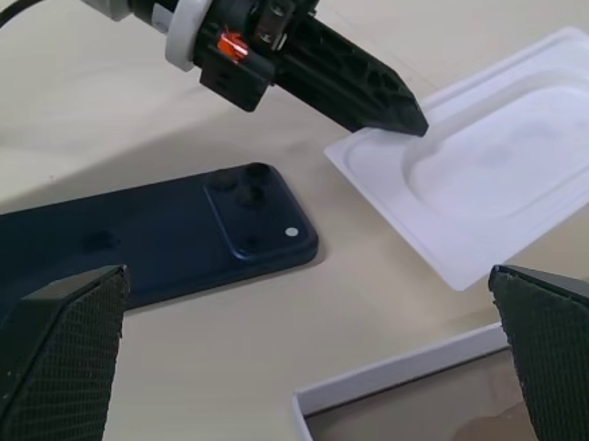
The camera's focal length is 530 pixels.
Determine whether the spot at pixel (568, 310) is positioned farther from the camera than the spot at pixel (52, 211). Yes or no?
No.

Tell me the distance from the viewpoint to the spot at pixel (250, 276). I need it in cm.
24.2 cm.

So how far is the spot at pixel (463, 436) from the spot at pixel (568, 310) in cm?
12.7 cm.

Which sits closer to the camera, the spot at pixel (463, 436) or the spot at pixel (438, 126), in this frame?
The spot at pixel (463, 436).

